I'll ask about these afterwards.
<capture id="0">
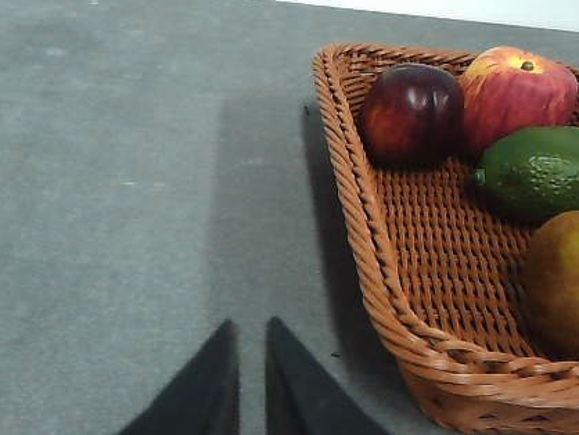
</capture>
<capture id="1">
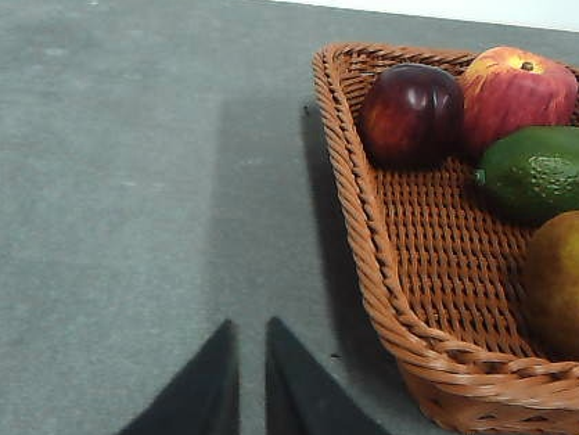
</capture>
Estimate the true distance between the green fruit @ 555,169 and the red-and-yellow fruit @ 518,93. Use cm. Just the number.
6.1

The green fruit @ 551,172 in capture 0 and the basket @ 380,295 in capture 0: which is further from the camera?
green fruit

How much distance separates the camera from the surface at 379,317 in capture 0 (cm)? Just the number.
22.0

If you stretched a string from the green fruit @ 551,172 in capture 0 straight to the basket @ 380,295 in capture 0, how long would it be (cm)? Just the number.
16.3

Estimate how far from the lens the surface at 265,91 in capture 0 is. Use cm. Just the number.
49.8

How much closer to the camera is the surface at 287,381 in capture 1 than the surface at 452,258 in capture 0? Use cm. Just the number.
23.8

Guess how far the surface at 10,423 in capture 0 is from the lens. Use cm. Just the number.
23.1

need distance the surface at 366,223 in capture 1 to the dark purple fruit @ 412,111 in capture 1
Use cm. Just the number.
13.4

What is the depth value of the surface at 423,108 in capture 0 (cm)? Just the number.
37.3

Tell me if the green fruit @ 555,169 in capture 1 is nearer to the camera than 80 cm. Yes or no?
yes

